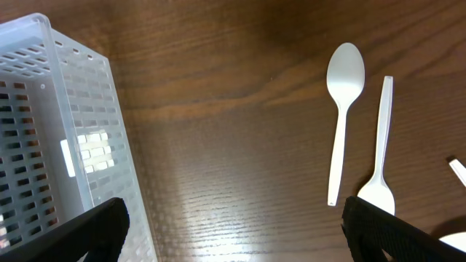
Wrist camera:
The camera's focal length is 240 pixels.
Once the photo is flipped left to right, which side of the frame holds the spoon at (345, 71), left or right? Left
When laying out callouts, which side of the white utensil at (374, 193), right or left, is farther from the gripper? Right
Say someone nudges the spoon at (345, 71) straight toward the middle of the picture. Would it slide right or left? Left
